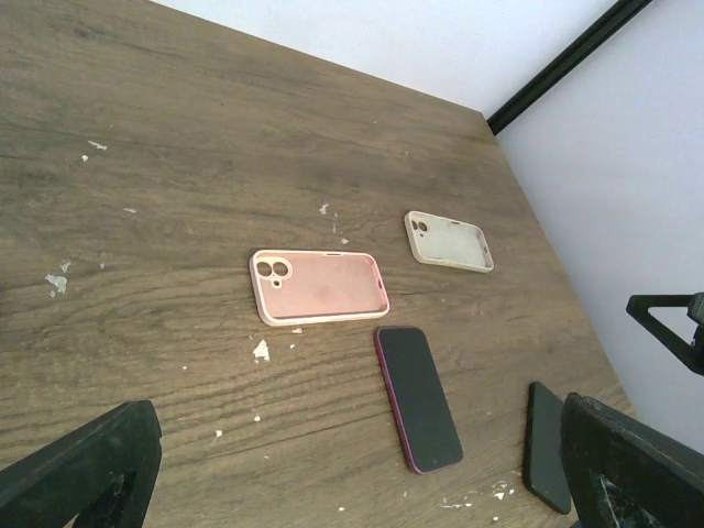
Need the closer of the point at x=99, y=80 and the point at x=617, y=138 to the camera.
Between the point at x=99, y=80 and the point at x=617, y=138, the one closer to the camera is the point at x=99, y=80.
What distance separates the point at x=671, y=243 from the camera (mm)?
The z-distance from the camera to the point at x=671, y=243 is 694 mm.
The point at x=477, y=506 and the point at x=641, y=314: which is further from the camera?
When the point at x=477, y=506 and the point at x=641, y=314 are compared by camera distance, the farther is the point at x=477, y=506.
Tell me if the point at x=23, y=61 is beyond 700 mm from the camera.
Nope
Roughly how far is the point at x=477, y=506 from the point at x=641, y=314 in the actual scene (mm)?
The straight-line distance between the point at x=477, y=506 and the point at x=641, y=314 is 246 mm.
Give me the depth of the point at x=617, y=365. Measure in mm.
The distance between the lens and the point at x=617, y=365 is 755 mm.
